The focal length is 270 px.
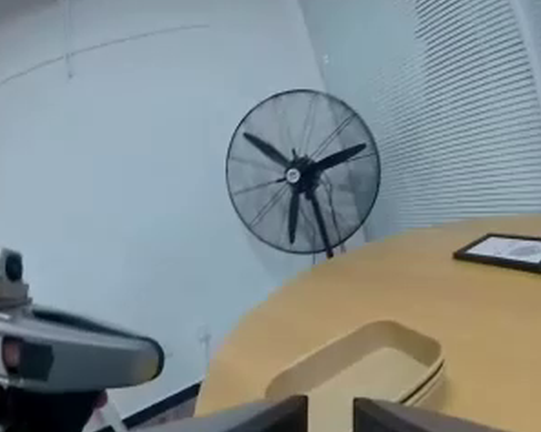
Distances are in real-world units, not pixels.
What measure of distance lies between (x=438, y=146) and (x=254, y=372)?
1061 mm

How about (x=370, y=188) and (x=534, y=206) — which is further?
(x=370, y=188)

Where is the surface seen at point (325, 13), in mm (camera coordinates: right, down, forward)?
(249, -1129, 1368)

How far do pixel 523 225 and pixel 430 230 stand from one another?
28.1cm

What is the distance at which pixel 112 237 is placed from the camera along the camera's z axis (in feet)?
4.762

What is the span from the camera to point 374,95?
123.1cm

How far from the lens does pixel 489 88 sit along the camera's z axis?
71.4 cm

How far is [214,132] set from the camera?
160.2 cm

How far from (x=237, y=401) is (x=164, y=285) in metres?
1.315

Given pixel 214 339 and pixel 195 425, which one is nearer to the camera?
pixel 195 425

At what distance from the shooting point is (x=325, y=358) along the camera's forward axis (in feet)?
0.888

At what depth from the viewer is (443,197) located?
100.8 centimetres

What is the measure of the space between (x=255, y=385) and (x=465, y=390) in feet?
0.905

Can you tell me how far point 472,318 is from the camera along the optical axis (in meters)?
0.298

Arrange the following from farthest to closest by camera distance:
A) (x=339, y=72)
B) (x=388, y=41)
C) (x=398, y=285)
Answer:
(x=339, y=72) → (x=388, y=41) → (x=398, y=285)

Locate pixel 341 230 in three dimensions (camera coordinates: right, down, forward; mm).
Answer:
(347, 67, 1318)

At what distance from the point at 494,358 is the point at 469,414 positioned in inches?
3.45

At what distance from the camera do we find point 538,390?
14.7 cm

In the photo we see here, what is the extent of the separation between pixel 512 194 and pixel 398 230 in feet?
2.118

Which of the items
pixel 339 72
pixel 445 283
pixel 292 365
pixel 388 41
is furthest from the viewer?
pixel 339 72

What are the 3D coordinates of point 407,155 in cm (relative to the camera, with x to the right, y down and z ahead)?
(60.3, -29.0, 114.4)

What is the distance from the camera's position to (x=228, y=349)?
483 mm

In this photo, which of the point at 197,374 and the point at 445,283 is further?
the point at 197,374
